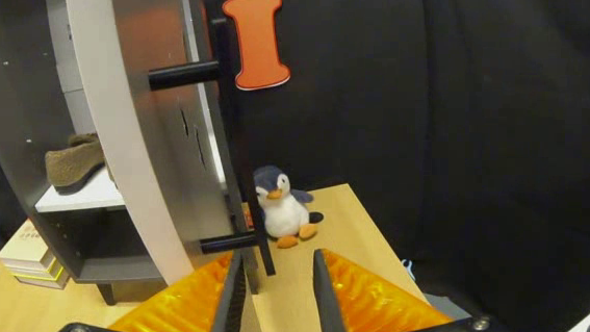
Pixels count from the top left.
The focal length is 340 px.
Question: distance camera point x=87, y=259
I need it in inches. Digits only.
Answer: 23

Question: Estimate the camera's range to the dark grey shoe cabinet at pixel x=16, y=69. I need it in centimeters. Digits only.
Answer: 44

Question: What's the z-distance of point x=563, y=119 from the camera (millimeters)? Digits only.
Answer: 613

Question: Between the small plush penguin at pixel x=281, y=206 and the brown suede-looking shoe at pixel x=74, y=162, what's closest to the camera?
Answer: brown suede-looking shoe

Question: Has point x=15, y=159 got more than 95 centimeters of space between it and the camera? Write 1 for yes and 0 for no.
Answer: 0

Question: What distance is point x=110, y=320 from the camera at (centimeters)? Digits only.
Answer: 57

